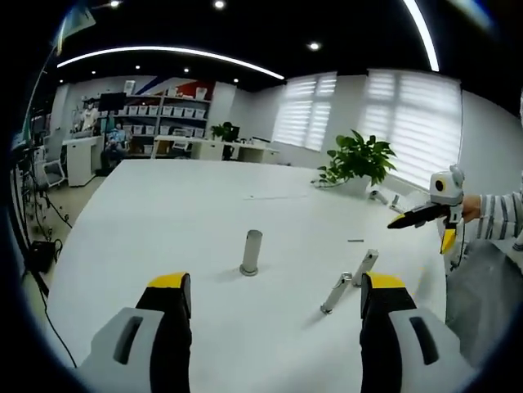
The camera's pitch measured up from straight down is 71 degrees.
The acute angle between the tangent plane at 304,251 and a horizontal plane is 0 degrees.
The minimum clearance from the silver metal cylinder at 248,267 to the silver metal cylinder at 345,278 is 102 mm.
